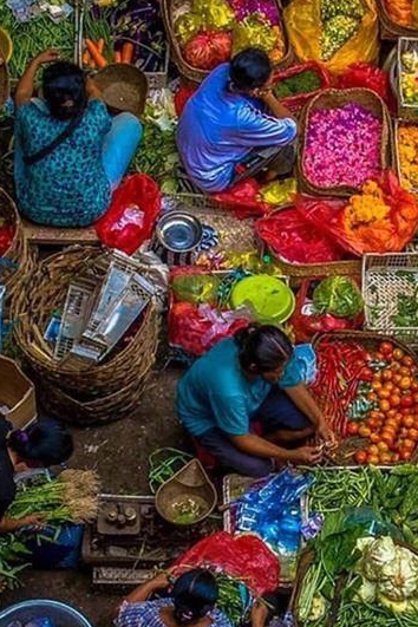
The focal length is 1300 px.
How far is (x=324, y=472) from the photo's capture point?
20.5 ft

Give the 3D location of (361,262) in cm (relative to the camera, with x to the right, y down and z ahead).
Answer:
(82, -27, 696)

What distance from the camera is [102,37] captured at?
7.79m

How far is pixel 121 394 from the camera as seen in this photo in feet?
21.8

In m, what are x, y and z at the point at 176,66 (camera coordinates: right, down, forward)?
(-0.19, -1.45, 7.72)

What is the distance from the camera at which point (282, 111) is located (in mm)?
7124

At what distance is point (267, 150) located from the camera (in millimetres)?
7190

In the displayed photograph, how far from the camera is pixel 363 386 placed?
258 inches

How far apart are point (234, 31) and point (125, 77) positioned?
2.23 ft

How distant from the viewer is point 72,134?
667cm

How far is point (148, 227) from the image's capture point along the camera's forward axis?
709 centimetres

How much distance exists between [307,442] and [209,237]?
1.38 m

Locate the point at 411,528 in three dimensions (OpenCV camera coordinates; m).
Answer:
(0.96, 1.02, 6.12)

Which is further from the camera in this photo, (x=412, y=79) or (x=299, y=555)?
(x=412, y=79)

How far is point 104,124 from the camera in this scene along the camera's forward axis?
22.5ft

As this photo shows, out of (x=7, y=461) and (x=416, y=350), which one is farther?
(x=416, y=350)

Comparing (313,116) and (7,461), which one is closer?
(7,461)

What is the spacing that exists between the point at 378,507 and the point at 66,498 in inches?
58.3

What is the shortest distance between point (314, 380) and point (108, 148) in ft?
5.79

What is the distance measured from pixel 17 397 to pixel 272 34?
2.70 meters

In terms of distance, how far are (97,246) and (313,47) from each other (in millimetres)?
1813
